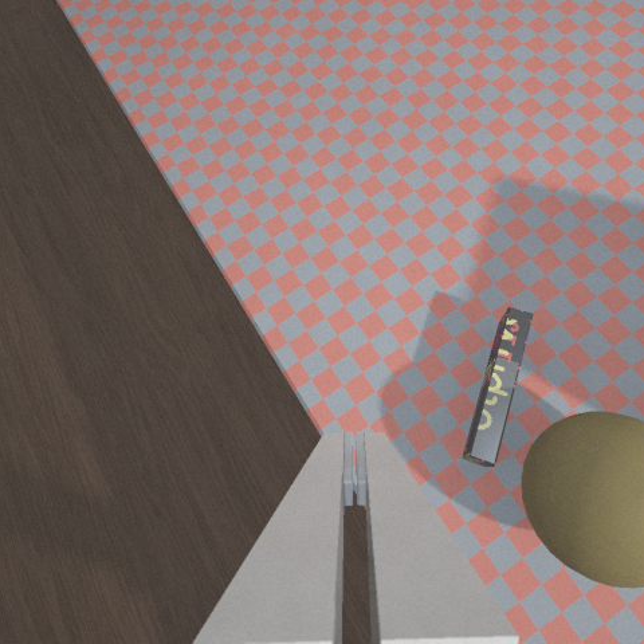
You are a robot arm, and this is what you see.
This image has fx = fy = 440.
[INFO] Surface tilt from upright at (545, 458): 24°
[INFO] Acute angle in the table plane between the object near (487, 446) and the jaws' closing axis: 69°
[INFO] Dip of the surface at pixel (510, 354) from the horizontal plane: 0°
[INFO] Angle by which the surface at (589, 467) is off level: 36°
